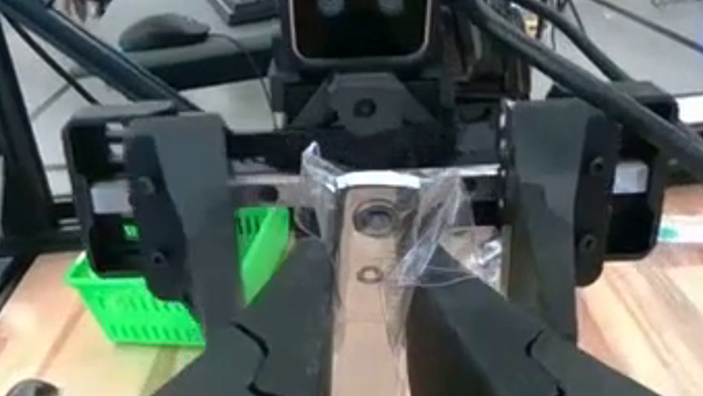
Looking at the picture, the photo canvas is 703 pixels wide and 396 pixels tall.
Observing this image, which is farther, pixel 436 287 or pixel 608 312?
pixel 608 312

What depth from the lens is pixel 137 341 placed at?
0.416 meters

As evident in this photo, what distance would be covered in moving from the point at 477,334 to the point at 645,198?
15.7 cm

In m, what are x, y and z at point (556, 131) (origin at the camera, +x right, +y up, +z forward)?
(0.054, 0.018, 0.182)

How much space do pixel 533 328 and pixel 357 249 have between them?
0.027 meters

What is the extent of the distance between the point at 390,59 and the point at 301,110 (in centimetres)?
3.2

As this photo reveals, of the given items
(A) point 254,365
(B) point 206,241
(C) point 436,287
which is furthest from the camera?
(B) point 206,241

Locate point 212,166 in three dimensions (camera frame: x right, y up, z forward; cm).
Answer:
(-3.7, 0.8, 17.7)

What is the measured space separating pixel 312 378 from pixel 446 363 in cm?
2.2

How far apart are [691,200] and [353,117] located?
1.312 ft

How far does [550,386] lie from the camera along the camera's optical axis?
0.210 ft

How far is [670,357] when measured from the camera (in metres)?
0.375

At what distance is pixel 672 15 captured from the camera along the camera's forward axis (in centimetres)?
401.4

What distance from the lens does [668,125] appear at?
0.182m

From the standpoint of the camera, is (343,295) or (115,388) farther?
(115,388)

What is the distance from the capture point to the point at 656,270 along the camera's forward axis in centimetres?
44.3

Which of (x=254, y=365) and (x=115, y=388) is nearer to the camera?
(x=254, y=365)

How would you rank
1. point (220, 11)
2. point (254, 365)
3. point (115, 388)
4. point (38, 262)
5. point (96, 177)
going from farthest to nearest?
1. point (220, 11)
2. point (38, 262)
3. point (115, 388)
4. point (96, 177)
5. point (254, 365)

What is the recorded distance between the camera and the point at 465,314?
0.080 metres

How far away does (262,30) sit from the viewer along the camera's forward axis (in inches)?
35.83

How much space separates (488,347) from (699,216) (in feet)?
1.569

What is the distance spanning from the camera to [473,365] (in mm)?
71

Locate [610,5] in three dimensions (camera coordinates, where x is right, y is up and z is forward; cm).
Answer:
(165.9, 124.4, 437.1)
